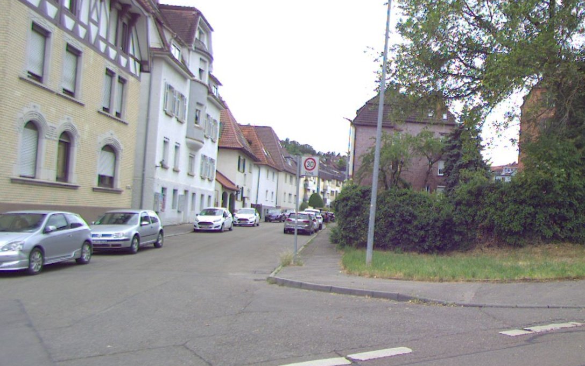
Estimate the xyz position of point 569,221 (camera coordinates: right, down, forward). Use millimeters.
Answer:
(8553, 1124, 15216)

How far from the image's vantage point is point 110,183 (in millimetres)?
26732

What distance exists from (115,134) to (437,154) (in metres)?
43.7

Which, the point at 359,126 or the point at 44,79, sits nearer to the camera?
the point at 44,79

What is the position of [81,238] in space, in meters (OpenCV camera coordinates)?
(-5.68, 1.48, 15.74)

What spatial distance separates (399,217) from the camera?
18601mm

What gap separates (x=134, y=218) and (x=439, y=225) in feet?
34.7

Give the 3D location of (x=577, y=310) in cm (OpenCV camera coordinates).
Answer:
(423, 182, 726)

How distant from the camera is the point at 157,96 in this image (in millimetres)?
31927

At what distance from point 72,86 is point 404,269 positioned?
16.8 meters

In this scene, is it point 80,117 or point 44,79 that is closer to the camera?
point 44,79

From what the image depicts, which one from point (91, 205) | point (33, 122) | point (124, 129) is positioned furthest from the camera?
point (124, 129)

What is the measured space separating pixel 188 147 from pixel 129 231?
20.0 meters

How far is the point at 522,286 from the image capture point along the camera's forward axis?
912 cm

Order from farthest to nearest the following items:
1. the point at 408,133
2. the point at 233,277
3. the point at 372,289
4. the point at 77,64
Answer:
the point at 408,133, the point at 77,64, the point at 233,277, the point at 372,289

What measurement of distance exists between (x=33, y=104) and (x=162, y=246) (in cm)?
633

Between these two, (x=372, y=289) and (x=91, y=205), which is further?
(x=91, y=205)

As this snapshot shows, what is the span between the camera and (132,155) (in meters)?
31.6

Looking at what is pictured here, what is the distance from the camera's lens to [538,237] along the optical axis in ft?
50.6

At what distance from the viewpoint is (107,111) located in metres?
25.5

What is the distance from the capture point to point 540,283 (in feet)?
30.3

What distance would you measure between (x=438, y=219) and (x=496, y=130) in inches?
146

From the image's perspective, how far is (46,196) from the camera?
21.1 m
